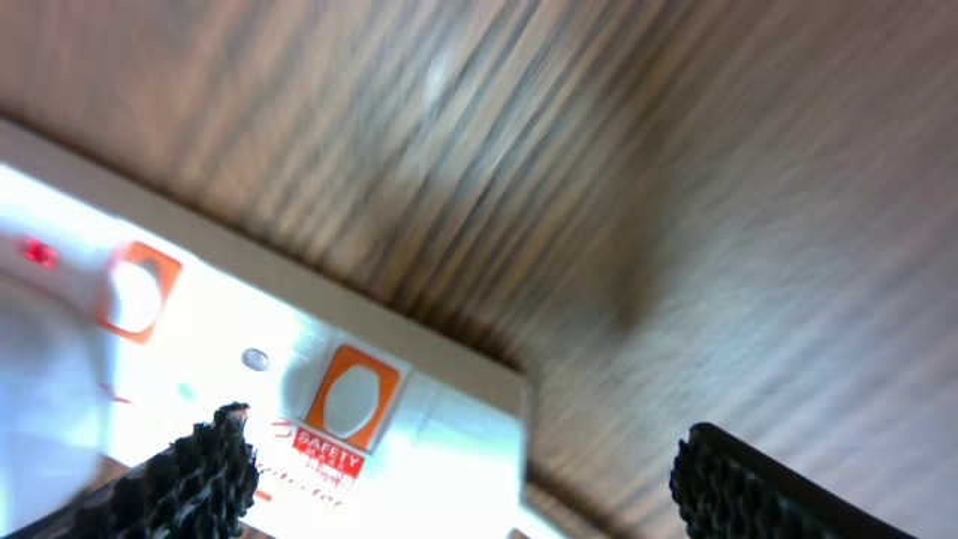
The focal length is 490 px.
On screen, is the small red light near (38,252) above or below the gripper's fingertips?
Above
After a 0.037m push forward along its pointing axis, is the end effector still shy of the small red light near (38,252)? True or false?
False
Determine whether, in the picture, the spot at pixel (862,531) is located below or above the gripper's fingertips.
Below
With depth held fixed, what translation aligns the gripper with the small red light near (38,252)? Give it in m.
left by 0.097 / up by 0.030
